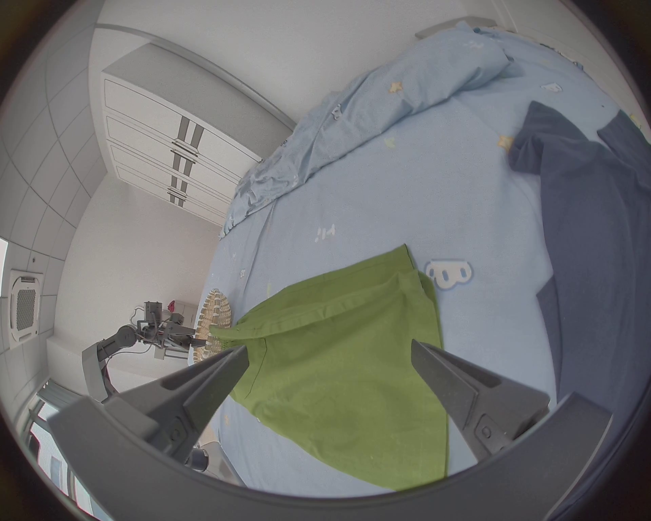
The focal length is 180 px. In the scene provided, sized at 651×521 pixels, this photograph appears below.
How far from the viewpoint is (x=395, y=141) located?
29.4cm

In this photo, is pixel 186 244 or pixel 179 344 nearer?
pixel 179 344

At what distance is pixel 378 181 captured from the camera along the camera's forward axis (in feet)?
0.949

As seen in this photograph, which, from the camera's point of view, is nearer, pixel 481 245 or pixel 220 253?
pixel 481 245

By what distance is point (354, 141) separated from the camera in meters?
0.369

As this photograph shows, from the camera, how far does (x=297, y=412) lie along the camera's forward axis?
7.73 inches

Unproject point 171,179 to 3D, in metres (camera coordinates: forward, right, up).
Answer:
(1.336, -1.560, 0.833)

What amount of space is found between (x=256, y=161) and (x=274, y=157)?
0.491 metres

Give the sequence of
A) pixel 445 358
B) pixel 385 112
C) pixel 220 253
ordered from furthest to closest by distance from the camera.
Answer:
pixel 220 253
pixel 385 112
pixel 445 358

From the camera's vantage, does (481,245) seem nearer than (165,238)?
Yes

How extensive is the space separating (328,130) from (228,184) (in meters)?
1.376

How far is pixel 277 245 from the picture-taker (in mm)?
469

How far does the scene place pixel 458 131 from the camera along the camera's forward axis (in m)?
0.198

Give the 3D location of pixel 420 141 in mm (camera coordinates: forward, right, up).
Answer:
(249, 169, 209)

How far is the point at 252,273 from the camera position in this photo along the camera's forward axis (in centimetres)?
53.0

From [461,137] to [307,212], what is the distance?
35.2cm

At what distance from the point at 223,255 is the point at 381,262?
3.220ft

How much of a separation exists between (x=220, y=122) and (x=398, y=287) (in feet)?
4.623

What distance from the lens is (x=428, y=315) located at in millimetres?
163

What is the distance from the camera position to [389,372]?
16.5cm

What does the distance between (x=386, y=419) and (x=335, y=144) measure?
0.530 m

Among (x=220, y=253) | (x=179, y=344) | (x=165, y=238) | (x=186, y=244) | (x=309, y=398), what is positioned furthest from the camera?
(x=186, y=244)

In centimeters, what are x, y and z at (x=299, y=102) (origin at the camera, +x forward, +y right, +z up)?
(108.9, -20.1, 124.4)
